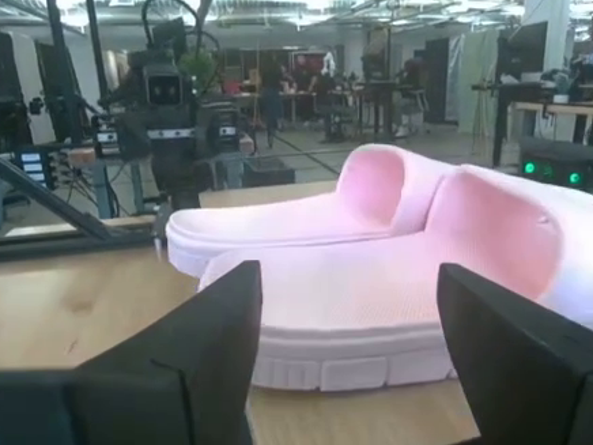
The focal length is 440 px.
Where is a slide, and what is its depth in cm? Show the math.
Pixel: (377, 206)
Opposite edges: (166, 234), (441, 178)
Span in the image = √((441 − 166)² + (234 − 178)²) = 281 px
True span ≈ 16.7 cm
Depth = focal length × true span ÷ span in the image = 440 × 16.7 ÷ 281 = 26.1 cm
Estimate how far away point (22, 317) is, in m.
0.524
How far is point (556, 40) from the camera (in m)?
3.475
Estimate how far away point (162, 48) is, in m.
0.593
